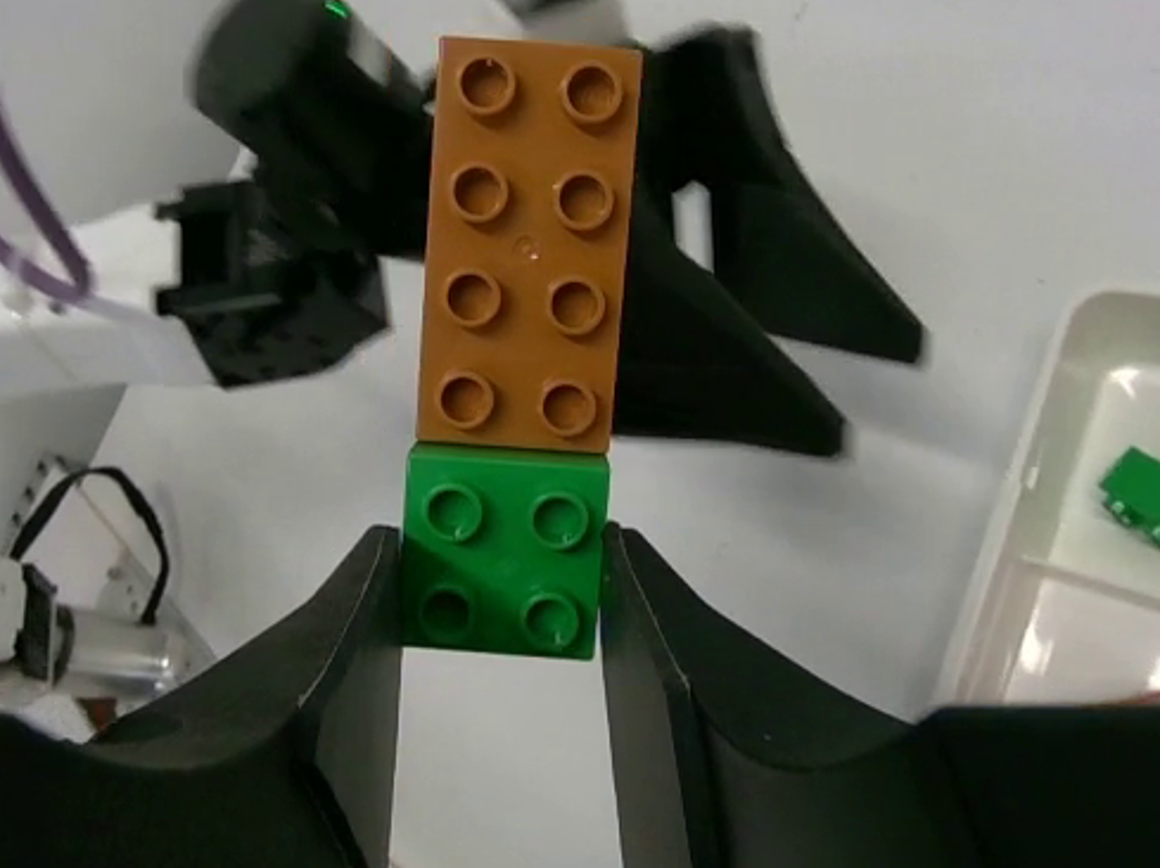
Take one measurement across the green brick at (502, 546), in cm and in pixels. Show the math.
True size ≈ 3.1 cm
Opposite edges: (496, 652), (509, 451)
Size in pixels = √((509 − 496)² + (652 − 451)²) = 201 px
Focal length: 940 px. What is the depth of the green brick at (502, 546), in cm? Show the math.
Depth = focal length × true size / size in pixels = 940 × 3.1 / 201 = 14.5 cm
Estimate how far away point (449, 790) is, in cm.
52.4
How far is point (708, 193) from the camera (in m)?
0.318
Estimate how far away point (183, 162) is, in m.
0.970
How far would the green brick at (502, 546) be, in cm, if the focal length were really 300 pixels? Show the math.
Depth = focal length × true size / size in pixels = 300 × 3.1 / 201 = 4.6 cm
